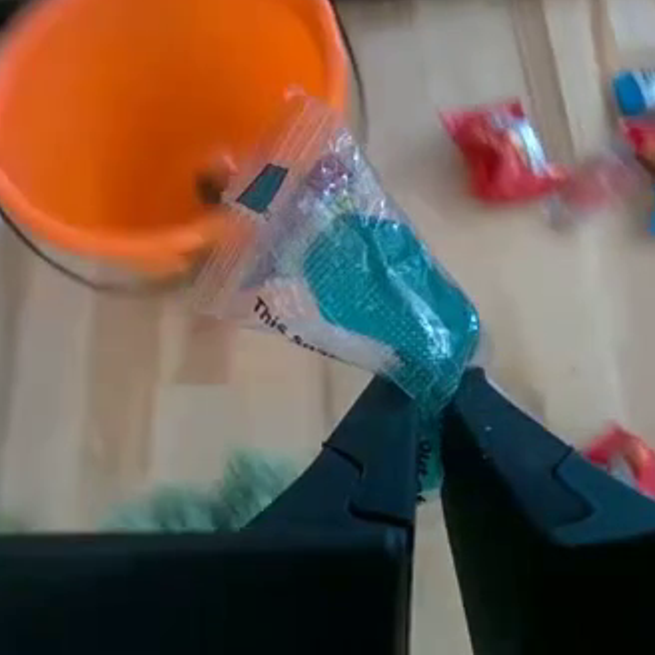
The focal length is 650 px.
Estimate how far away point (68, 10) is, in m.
0.317
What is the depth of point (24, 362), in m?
0.388
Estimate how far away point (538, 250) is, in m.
0.395
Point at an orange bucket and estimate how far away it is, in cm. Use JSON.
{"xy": [154, 58], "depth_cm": 35.6}
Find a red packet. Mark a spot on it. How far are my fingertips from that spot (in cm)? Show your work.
Where the fingertips would meet: at (443, 404), depth ≈ 10.9 cm
Red packet: at (514, 176), depth ≈ 39.0 cm
Forward = object depth − fingertip depth = 39.0 − 10.9 = 28.1 cm
Right of the fingertips ≈ 7.0 cm
Down from the fingertips ≈ -8.8 cm
Straight-line distance = √(forward² + right² + down²) = √(28.1² + 7.0² + (-8.8)²) = 30.3 cm
